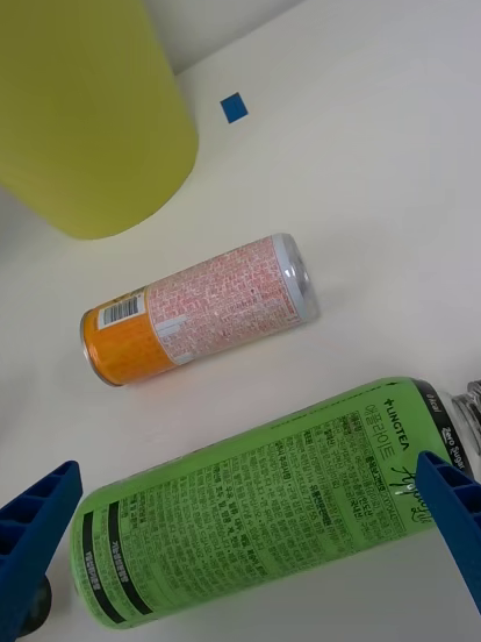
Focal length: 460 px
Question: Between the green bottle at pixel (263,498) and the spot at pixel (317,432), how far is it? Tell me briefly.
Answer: About 3.3 cm apart.

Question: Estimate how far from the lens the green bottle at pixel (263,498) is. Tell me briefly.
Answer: Approximately 17.1 cm.

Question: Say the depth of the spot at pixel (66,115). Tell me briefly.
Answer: Depth: 29.2 cm.

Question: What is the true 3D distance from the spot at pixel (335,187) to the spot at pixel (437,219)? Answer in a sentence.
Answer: The distance is about 7.5 cm.

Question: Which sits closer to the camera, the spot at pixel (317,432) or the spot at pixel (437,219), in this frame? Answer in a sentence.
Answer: It's the spot at pixel (317,432).

